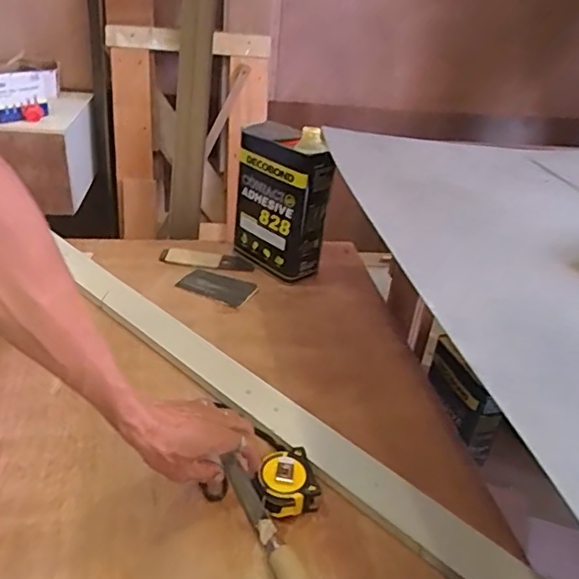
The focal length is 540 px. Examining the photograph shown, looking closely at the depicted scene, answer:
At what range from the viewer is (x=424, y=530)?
1.888 ft

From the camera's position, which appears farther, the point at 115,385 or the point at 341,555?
the point at 341,555

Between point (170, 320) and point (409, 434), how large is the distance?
40.0cm

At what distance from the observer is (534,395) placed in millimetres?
851

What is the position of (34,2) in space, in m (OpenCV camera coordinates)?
(-0.689, -0.775, 1.459)

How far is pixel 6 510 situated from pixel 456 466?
520 mm

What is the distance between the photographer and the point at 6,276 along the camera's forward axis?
346mm

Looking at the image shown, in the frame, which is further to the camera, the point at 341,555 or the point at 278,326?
the point at 278,326

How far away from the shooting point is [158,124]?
5.203 ft

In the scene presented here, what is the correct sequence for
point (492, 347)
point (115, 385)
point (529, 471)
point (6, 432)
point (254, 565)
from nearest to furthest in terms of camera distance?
point (115, 385) < point (254, 565) < point (6, 432) < point (492, 347) < point (529, 471)

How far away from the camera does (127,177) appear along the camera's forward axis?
158.0cm

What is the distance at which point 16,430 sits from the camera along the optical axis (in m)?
0.657

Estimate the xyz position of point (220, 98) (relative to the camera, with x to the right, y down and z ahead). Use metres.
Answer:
(-0.206, -0.568, 1.606)

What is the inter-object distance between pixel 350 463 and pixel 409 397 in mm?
171

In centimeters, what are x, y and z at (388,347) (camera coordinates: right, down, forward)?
(16.3, 9.6, 88.4)

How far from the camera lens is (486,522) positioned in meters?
0.627

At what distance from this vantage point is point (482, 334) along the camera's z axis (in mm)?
827

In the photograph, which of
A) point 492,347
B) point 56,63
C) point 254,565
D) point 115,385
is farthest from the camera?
point 56,63

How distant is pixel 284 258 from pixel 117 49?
2.841 feet

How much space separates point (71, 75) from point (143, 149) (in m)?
0.278

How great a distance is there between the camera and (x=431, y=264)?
81.4 cm

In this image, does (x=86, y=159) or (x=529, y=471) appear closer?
(x=529, y=471)

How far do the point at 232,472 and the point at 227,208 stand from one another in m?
1.221
